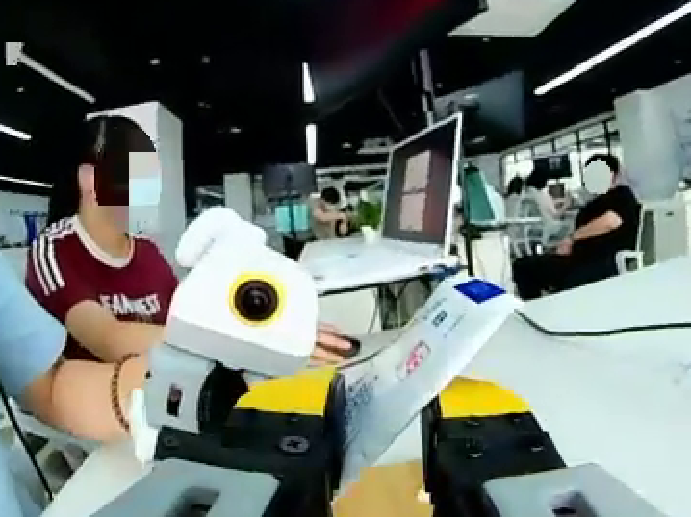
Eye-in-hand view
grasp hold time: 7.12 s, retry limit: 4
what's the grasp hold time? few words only 7.12 s
Distance from the spot at (420, 350) to the laptop at (420, 191)? Use a full sentence. The distance of the laptop at (420, 191) from the spot at (420, 350) is about 67cm.
Distance from camera to point (618, 204): does it exceed 80cm? Yep
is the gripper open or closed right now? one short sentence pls it's partly closed, with a flat packet between its jaws.
Which of point (56, 248) or point (570, 258) is the shorter distance from the camera? Use a full sentence. Of point (56, 248) and point (570, 258), the shallower in depth is point (56, 248).
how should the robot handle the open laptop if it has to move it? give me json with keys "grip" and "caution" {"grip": "close the lid gently, then hold it by the base and keep it level", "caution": "don't squeeze the screen or lift it by the lid"}
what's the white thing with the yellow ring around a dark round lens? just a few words a white camera-like device
